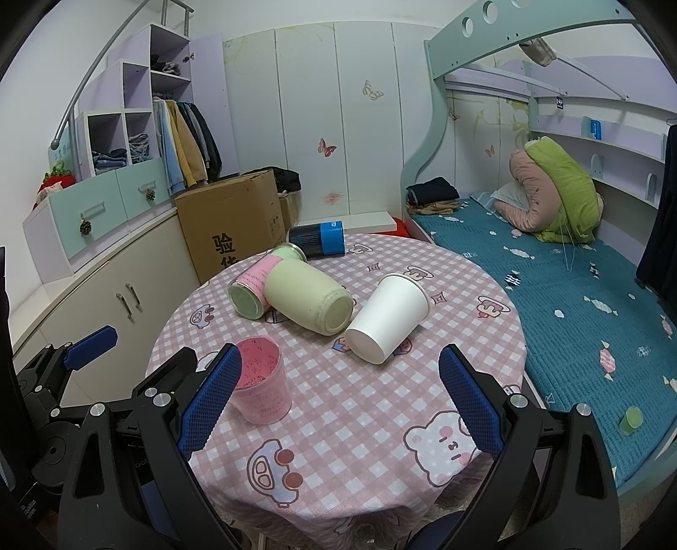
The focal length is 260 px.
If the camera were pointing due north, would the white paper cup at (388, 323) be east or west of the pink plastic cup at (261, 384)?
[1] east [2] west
[1] east
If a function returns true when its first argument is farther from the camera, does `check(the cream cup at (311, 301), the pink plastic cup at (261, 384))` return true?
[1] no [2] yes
[2] yes
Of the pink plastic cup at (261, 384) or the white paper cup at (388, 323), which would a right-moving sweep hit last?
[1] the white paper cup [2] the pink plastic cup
[1] the white paper cup
